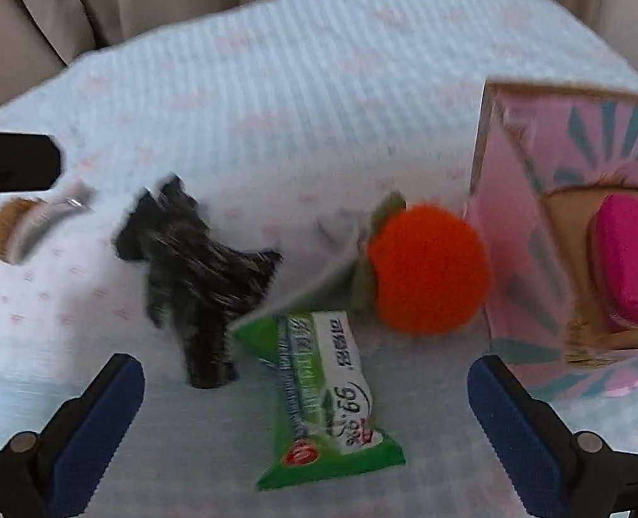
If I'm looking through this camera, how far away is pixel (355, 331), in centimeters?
About 21.9 centimetres from the camera.
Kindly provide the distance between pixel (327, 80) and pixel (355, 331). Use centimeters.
Somewhere around 25.8 centimetres.
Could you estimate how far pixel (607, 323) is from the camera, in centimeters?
18.1 centimetres.
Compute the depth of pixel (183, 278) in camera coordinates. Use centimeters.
It's about 22.9 centimetres away.
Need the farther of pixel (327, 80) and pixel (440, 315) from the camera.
Pixel (327, 80) is further.
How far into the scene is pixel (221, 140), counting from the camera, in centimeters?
It's 31.9 centimetres away.
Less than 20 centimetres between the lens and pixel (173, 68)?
nope
